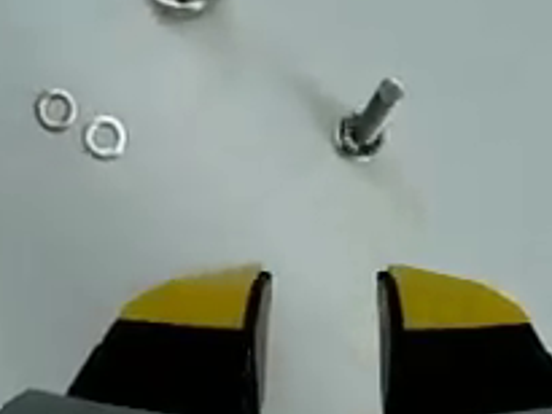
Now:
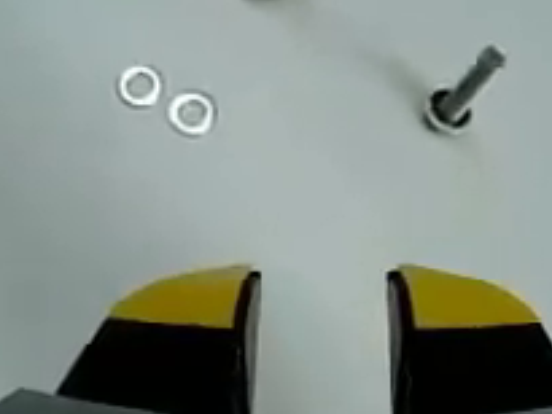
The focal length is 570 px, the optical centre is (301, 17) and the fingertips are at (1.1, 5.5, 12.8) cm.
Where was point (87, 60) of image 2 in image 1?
[8, 83]
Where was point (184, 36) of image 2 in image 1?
[97, 59]
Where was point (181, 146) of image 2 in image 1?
[96, 169]
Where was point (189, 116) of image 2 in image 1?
[103, 139]
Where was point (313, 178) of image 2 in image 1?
[223, 203]
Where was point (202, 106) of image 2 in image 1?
[114, 128]
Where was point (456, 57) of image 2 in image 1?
[364, 84]
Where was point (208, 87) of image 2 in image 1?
[119, 110]
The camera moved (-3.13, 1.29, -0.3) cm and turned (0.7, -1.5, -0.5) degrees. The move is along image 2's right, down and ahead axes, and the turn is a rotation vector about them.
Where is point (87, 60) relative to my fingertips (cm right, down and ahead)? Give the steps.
Same point in image 1: (8, 83)
Lens distortion: too large to triangulate
Estimated depth ≈ 23.8 cm
Right of the camera ≈ -9.5 cm
Down from the camera ≈ 1.9 cm
From the fingertips = (right, down, depth) − fingertips = (-9.5, 1.9, 23.8) − (1.1, 5.5, 12.8) = (-10.6, -3.6, 11.0) cm
Between the fingers? no
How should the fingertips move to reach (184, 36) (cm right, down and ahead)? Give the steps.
Same point in image 1: (97, 59)
Lens distortion: too large to triangulate
Estimated depth ≈ 24.8 cm
Right of the camera = (x − centre x) × depth ÷ focal length = (184 − 301) × 24.8 ÷ 570 = -5.1 cm
Down from the camera = (y − centre y) × depth ÷ focal length = (36 − 17) × 24.8 ÷ 570 = 0.8 cm
From the fingertips = (right, down, depth) − fingertips = (-5.1, 0.8, 24.8) − (1.1, 5.5, 12.8) = (-6.2, -4.7, 12.0) cm
Between the fingers? no
